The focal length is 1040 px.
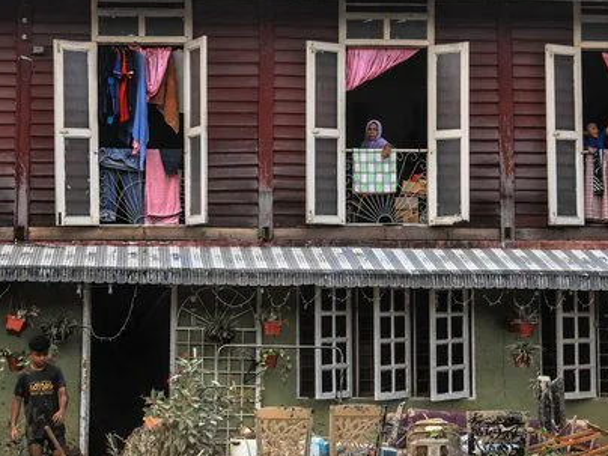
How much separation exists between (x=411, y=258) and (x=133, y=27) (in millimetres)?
4177

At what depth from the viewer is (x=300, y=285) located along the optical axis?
11211 mm

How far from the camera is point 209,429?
8.62 m

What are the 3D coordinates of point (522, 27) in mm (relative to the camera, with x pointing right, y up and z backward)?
(2593, 2372, -12538)

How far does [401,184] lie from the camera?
12631mm

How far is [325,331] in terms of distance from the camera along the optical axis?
475 inches

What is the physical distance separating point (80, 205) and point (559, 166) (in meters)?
5.57

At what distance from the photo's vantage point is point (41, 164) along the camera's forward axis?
11746 millimetres

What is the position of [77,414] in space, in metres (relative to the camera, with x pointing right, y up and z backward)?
(-2.52, -2.08, -11.43)

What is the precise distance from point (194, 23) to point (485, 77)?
3.48 m

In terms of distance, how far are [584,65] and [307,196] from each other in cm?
494

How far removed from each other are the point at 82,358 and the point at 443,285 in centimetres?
410

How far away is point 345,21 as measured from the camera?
12316 millimetres

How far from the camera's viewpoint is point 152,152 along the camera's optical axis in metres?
12.2

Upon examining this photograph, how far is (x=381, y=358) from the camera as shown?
12.1m

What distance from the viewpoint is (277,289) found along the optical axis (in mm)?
11900

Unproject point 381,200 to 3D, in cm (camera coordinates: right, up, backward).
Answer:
(92, 32, -1250)

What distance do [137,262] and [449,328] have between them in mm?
3756
